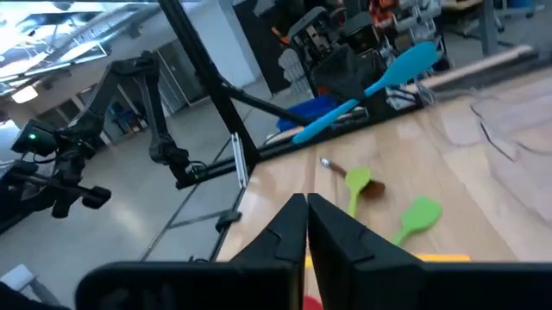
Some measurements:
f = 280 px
Q: Give me the depth of the surface at (468, 154).
[A] 17.8 inches
[B] 30.6 inches
A: [A] 17.8 inches
Q: Depth to the surface at (425, 257), please.
[A] 18.3 inches
[B] 13.0 inches
A: [B] 13.0 inches
Q: If I'm looking through this camera, how far away is the surface at (394, 29)?
[A] 78.9 inches
[B] 38.9 inches
A: [A] 78.9 inches
Q: Please report the distance between the lens and the surface at (221, 114).
[A] 28.7 inches
[B] 15.1 inches
A: [A] 28.7 inches
